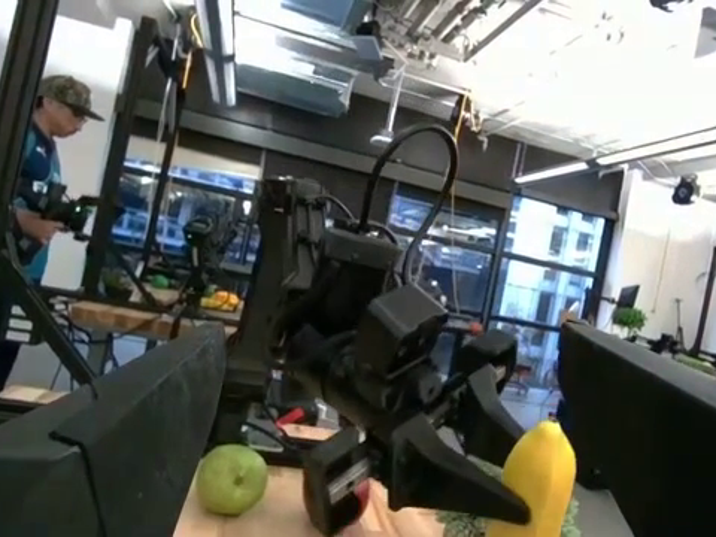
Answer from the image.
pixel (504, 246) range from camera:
4.59 m
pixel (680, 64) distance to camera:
3.03 m
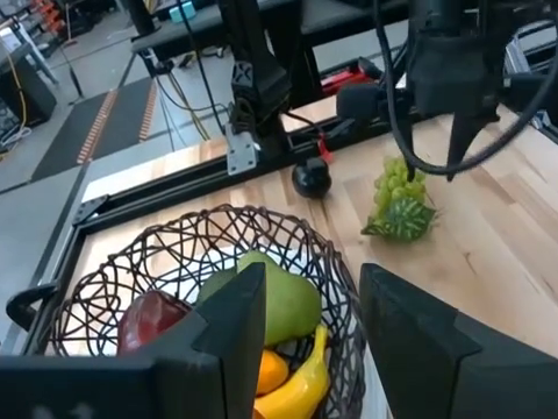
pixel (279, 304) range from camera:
0.32 m
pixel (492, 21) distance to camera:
0.27 m
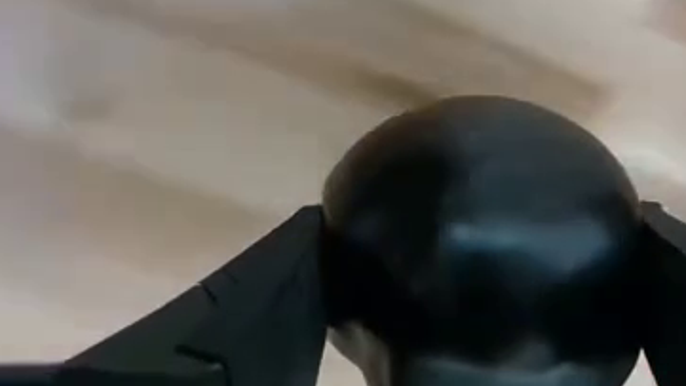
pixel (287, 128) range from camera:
0.15 m
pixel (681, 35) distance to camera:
0.13 m
